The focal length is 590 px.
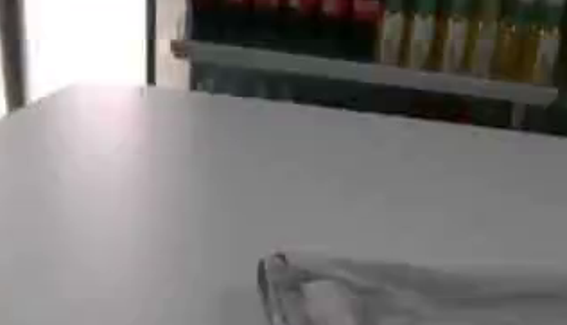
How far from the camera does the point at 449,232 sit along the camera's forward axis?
0.37m

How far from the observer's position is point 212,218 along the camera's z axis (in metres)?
0.36

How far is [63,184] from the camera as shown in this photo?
0.40 metres

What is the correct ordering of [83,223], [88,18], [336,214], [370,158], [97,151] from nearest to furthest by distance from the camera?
[83,223] < [336,214] < [97,151] < [370,158] < [88,18]

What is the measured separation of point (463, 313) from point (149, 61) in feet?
3.76

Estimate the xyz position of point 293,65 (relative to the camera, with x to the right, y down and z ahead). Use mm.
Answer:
(26, -213, 1371)

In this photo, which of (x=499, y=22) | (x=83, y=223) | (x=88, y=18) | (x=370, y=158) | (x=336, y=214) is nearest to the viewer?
(x=83, y=223)

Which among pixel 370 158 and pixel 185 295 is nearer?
pixel 185 295

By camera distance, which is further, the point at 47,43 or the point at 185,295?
the point at 47,43

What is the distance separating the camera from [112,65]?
204.5 cm

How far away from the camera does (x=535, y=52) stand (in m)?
1.35

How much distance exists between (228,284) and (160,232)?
67 millimetres

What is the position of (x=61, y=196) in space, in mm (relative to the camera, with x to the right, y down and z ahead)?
(-136, 22, 378)

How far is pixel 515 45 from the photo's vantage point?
1.35m

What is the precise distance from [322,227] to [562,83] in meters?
1.19

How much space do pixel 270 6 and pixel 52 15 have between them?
968 mm

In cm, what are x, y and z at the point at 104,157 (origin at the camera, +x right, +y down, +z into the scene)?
(-13.0, -0.2, 45.2)

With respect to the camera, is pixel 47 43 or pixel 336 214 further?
pixel 47 43

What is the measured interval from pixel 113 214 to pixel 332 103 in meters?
1.28

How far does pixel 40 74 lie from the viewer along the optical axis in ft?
6.79

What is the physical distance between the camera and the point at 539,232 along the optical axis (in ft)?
1.27

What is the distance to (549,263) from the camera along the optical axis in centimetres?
34.3

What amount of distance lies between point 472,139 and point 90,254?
41.6 cm
